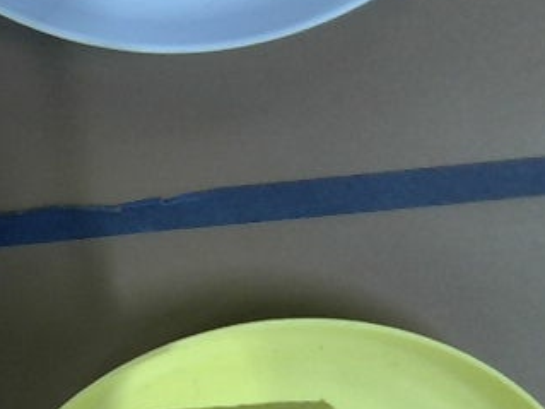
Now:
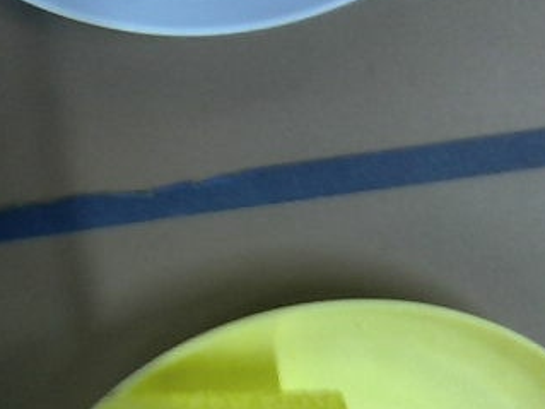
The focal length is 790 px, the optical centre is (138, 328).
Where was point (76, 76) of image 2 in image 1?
[49, 89]
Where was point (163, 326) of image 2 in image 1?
[128, 341]
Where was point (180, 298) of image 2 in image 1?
[145, 314]
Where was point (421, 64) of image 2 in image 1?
[387, 92]
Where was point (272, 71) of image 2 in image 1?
[241, 93]
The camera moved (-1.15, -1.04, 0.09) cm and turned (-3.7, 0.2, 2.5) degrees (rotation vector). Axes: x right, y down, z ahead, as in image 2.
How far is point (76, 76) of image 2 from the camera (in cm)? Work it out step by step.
Same point in image 1: (49, 89)
Lens distortion: small
Corrected for the turn = (49, 89) rotated by (3.7, -0.2, -2.5) degrees = (33, 36)
Shift in x = 33 - 76 = -43 px
Pixels from centre = 33 - 138 = -105 px
Depth = (focal length * move right - pixels from centre * move ahead) / shift = (790 * (-1.15) - (-105) * 0.09) / (-43) = (-908.5 - (-9.45)) / (-43) = -899.05 / (-43) = 20.9 cm
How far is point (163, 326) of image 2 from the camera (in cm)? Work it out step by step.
Same point in image 1: (128, 341)
Lens distortion: small
Corrected for the turn = (128, 341) rotated by (3.7, -0.2, -2.5) degrees = (125, 290)
Shift in x = 125 - 163 = -38 px
Pixels from centre = 125 - 138 = -13 px
Depth = (focal length * move right - pixels from centre * move ahead) / shift = (790 * (-1.15) - (-13) * 0.09) / (-38) = (-908.5 - (-1.17)) / (-38) = -907.33 / (-38) = 23.9 cm
